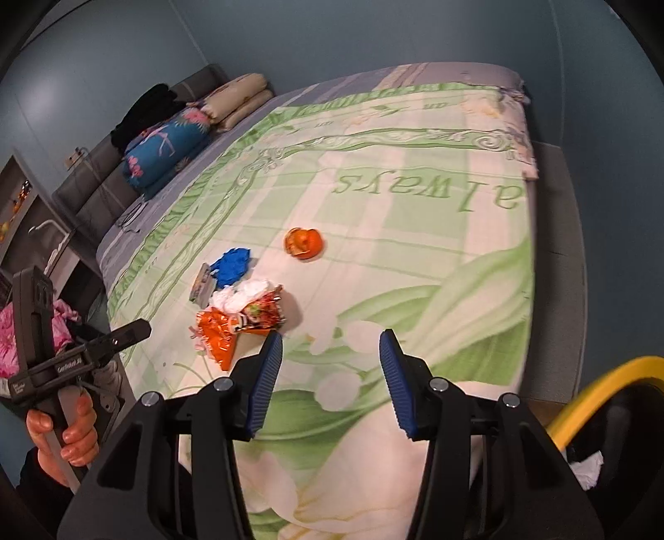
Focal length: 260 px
| distance from camera to the peel located at (303,242) | 0.38 metres |
| pixel (416,80) vs pixel (513,349) nearer | pixel (513,349) |
| Euclidean distance the peel located at (303,242) to pixel (369,60) | 1.54 metres |
| pixel (123,179) depth (from camera) | 1.37 metres |
| lens-to-pixel (231,248) distance | 0.48 metres |
| depth reading for pixel (369,60) | 1.20 metres |
| pixel (286,157) observed depth | 0.66 metres |
| pixel (240,349) range from camera | 0.33 metres |
